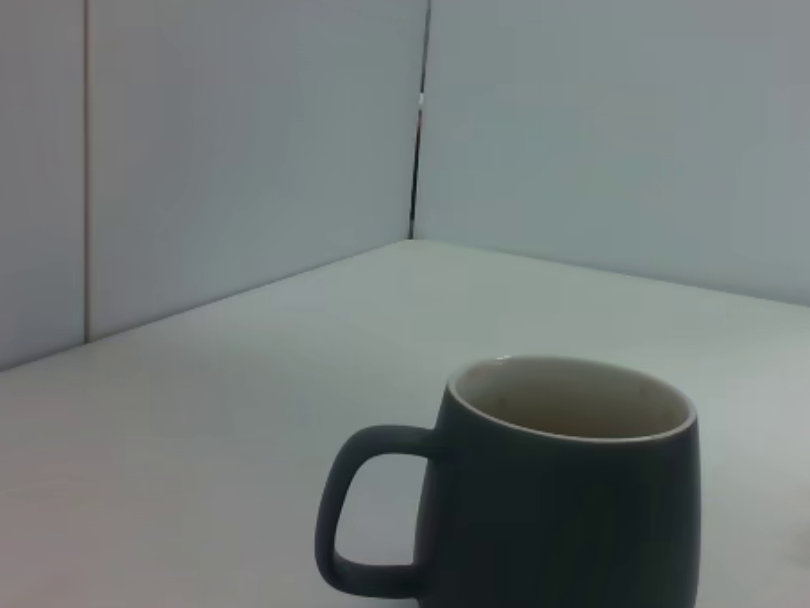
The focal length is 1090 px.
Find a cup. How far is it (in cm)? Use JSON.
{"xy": [551, 574], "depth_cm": 32.2}
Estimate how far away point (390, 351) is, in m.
0.662
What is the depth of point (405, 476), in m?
0.488
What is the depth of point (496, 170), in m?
0.915
